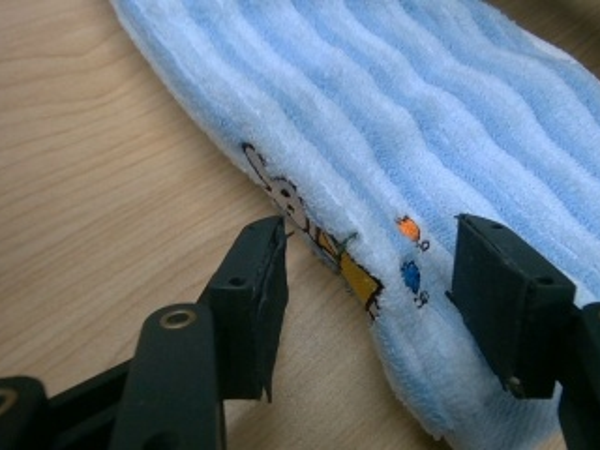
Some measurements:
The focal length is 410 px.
range to the spot at pixel (x=572, y=319) ... 6.4 cm.
farther one between the spot at pixel (x=70, y=19) and the spot at pixel (x=10, y=340) ... The spot at pixel (x=70, y=19).
viewer distance to the spot at pixel (x=563, y=165) ... 12.4 cm.
farther from camera (the spot at pixel (x=293, y=45) vs the spot at pixel (x=465, y=254)) ... The spot at pixel (x=293, y=45).
